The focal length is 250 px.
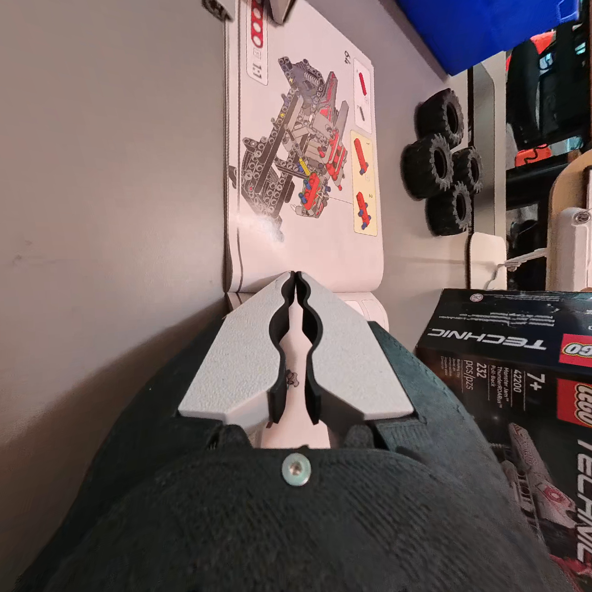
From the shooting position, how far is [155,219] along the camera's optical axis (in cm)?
11.5

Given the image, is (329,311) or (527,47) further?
(527,47)

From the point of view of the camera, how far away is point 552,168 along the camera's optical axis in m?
0.553

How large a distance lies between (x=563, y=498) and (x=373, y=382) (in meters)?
0.231

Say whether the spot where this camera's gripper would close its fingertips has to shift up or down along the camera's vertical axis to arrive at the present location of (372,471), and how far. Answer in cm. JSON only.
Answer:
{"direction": "down", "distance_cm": 4.9}

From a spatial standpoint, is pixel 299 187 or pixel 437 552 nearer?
pixel 437 552

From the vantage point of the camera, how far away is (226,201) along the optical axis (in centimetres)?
13.6

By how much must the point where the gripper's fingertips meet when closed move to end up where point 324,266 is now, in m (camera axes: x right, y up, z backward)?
(0.020, 0.006, -0.019)

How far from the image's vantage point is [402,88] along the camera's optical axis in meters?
0.241

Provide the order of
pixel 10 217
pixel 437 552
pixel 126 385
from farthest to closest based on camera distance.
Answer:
pixel 126 385 > pixel 10 217 > pixel 437 552

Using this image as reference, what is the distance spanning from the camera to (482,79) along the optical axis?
1.216ft

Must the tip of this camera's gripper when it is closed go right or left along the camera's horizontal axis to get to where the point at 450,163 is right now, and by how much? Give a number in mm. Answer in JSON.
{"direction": "right", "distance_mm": 156}

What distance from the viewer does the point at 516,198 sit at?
61.9 centimetres

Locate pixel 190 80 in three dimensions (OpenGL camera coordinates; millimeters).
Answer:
(-53, 108, -124)

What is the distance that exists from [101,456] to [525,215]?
9.228ft

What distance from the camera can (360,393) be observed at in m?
0.068

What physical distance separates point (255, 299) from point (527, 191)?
2.606 ft

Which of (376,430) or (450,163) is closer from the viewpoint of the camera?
(376,430)

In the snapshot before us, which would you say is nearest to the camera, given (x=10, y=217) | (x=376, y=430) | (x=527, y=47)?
(x=376, y=430)

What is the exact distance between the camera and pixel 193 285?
0.126 m

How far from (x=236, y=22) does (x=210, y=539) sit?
216 millimetres

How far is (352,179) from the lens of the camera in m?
0.195

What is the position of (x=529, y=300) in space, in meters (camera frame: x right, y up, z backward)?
(0.218, -0.004, -0.232)

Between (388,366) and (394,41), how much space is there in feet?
1.016

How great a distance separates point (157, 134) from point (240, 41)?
0.079 meters

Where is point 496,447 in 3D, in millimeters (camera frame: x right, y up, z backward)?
(167, -126, -207)

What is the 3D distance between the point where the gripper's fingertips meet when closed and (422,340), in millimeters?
182
